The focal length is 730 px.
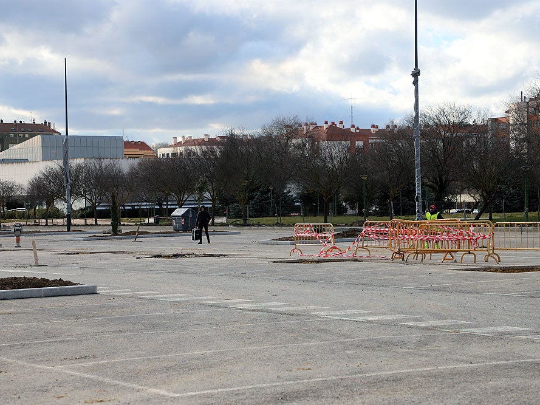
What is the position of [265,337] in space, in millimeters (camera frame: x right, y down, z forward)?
(-47, 1495, 8062)

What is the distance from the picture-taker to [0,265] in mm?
20743

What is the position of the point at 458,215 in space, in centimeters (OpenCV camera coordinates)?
(1888, 127, 7322)

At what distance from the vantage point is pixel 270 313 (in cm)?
999

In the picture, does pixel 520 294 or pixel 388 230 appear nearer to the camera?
pixel 520 294

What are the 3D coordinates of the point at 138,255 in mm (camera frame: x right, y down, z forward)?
(-4258, 1735, 23657)

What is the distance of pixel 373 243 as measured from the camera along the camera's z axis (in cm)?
2931

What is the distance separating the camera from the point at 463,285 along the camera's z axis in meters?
13.4

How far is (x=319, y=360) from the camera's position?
268 inches

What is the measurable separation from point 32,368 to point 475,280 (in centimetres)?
967

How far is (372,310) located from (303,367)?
152 inches

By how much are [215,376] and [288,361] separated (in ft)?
2.74

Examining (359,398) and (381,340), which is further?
(381,340)

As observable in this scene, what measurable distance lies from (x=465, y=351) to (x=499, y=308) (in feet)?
11.1

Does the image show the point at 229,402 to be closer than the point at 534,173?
Yes

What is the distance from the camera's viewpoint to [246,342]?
7775 millimetres

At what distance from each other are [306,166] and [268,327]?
45.5m

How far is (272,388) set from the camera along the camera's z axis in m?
5.73

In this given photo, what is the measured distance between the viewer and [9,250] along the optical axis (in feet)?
97.6

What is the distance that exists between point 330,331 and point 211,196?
2183 inches

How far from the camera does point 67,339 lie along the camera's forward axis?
8131 mm

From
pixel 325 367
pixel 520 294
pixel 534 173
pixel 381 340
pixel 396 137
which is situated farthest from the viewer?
pixel 396 137

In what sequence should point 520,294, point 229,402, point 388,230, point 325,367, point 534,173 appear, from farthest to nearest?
point 534,173, point 388,230, point 520,294, point 325,367, point 229,402
